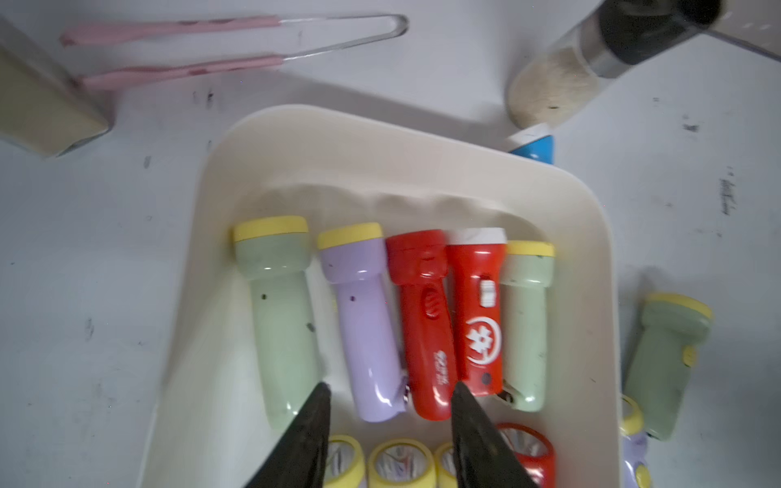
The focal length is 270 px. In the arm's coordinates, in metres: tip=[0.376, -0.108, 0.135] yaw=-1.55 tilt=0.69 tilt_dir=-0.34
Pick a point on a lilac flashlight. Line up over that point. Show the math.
Lilac flashlight: at (367, 330)
Where the gripper would land: (352, 346)
Offset right in the image: about 0.008 m
Offset up in the image: about 0.010 m
Image right, in the arm's axes = (cos(yaw), sin(yaw)) = (cos(-1.55), sin(-1.55)) = (0.021, -1.000)
Image up, in the arm's axes = (-sin(yaw), cos(yaw)) = (1.000, 0.021)
Move = offset right * image right + offset up * image up = 0.008 * (0.021, -1.000) + 0.010 * (1.000, 0.021) = (0.010, -0.008) m
Goal = tip + move = (0.376, -0.108) + (0.010, -0.008) = (0.386, -0.116) m
Length of the move = sqrt(0.010^2 + (-0.008)^2) = 0.013 m
Already lined up (within 0.02 m)? 0.013 < 0.02, so yes
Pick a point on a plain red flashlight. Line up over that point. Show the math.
Plain red flashlight: at (422, 325)
Where the gripper would land: (352, 346)
Offset right in the image: about 0.045 m
Offset up in the image: about 0.011 m
Image right, in the arm's axes = (cos(yaw), sin(yaw)) = (cos(-1.55), sin(-1.55)) = (0.021, -1.000)
Image up, in the arm's axes = (-sin(yaw), cos(yaw)) = (1.000, 0.021)
Move = offset right * image right + offset up * image up = 0.045 * (0.021, -1.000) + 0.011 * (1.000, 0.021) = (0.012, -0.045) m
Goal = tip + move = (0.376, -0.108) + (0.012, -0.045) = (0.388, -0.153) m
Length of the move = sqrt(0.012^2 + (-0.045)^2) = 0.047 m
Already lined up (within 0.02 m)? 0.047 >= 0.02, so no
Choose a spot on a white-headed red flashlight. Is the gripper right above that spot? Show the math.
White-headed red flashlight: at (477, 321)
Where the gripper would land: (352, 346)
Offset right in the image: about 0.088 m
Offset up in the image: about 0.011 m
Image right, in the arm's axes = (cos(yaw), sin(yaw)) = (cos(-1.55), sin(-1.55)) = (0.021, -1.000)
Image up, in the arm's axes = (-sin(yaw), cos(yaw)) = (1.000, 0.021)
Move = offset right * image right + offset up * image up = 0.088 * (0.021, -1.000) + 0.011 * (1.000, 0.021) = (0.013, -0.088) m
Goal = tip + move = (0.376, -0.108) + (0.013, -0.088) = (0.389, -0.196) m
Length of the move = sqrt(0.013^2 + (-0.088)^2) = 0.089 m
Lined up (within 0.02 m)? 0.089 >= 0.02, so no
